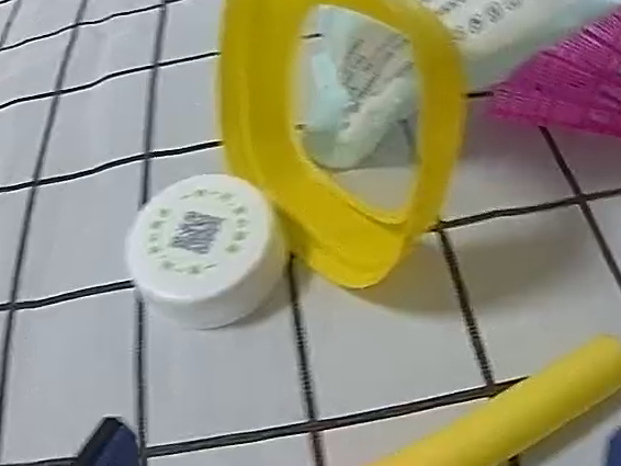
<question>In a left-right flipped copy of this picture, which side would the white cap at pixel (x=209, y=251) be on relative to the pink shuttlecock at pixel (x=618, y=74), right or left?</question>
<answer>right</answer>
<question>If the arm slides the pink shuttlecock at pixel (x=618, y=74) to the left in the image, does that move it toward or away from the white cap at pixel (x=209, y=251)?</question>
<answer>toward</answer>
